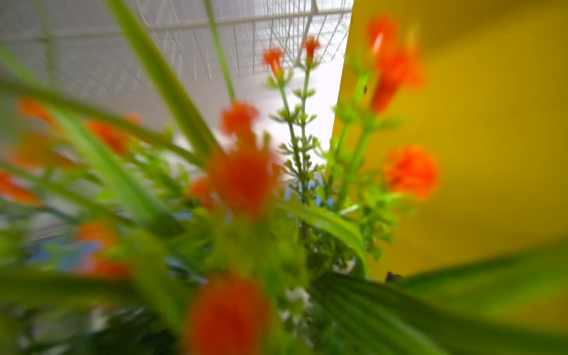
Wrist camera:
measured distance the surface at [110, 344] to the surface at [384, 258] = 19 centimeters
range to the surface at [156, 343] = 7 centimeters
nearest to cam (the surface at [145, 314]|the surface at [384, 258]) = the surface at [145, 314]
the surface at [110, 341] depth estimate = 7 centimeters
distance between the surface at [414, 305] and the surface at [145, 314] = 9 centimeters
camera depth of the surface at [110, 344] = 6 centimeters
